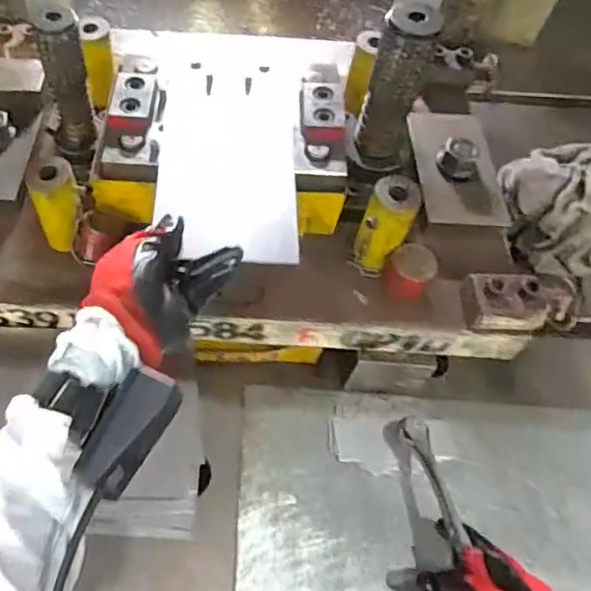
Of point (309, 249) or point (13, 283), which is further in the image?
point (309, 249)

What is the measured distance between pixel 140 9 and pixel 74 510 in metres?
1.211

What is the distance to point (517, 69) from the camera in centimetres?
98.7

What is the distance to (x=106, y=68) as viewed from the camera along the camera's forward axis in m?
0.607

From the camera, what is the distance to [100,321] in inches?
14.79

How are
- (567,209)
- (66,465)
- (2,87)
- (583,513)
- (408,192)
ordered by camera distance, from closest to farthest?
(66,465) → (408,192) → (2,87) → (583,513) → (567,209)

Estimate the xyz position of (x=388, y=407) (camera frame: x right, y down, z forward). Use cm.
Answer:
(9.3, 11.2, 66.1)

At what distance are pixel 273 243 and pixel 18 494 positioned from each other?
0.865 ft

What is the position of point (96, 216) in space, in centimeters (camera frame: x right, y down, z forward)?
(-18.4, -7.3, 52.8)

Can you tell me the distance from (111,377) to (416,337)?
0.308 metres

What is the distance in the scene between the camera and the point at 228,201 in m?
0.510

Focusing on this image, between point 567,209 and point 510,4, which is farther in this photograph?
point 510,4

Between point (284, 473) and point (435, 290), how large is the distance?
0.235 metres

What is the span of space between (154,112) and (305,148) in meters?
0.148

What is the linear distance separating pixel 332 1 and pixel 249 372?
41.21 inches

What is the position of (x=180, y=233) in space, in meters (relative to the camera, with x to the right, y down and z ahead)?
(-0.094, -0.051, 0.472)

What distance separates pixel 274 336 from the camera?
0.575 metres

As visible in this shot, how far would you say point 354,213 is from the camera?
601 millimetres

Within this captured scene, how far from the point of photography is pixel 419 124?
65.0 centimetres

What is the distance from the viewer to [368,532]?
0.606m

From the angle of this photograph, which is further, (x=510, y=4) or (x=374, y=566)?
(x=510, y=4)

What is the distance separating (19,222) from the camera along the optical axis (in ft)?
1.811

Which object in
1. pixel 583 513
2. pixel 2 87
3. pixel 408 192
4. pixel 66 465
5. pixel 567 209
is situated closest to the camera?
pixel 66 465
